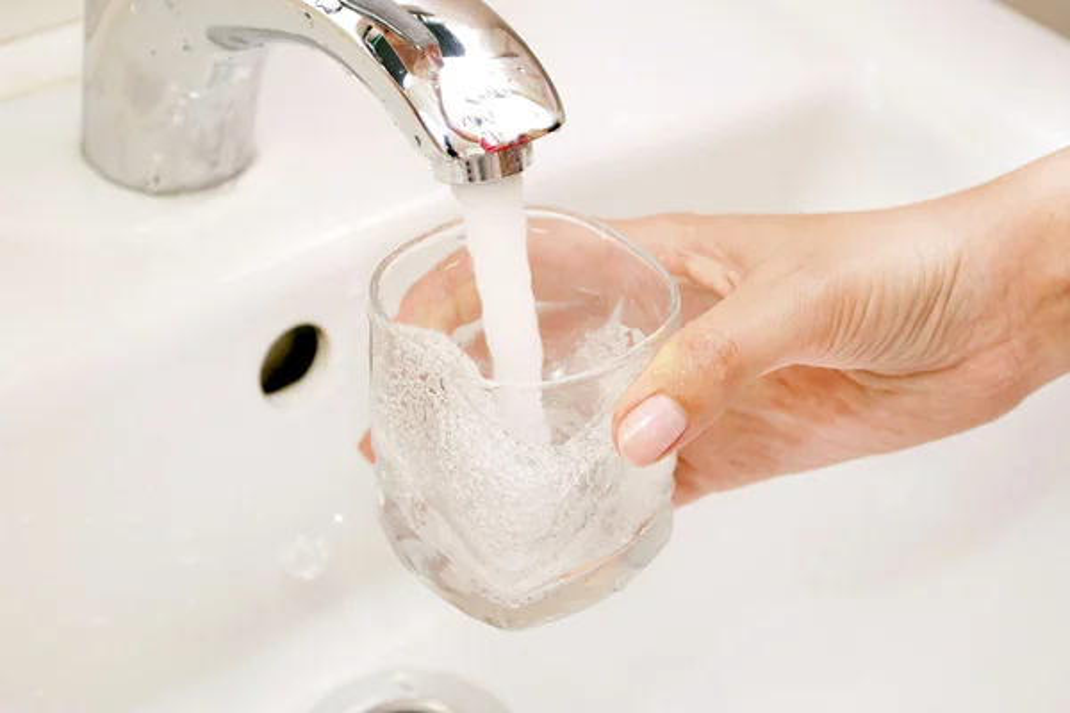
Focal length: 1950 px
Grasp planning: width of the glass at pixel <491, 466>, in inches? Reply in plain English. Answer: Just about 3.0 inches.
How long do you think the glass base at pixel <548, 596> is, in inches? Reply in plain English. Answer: Around 2.4 inches, longest side.
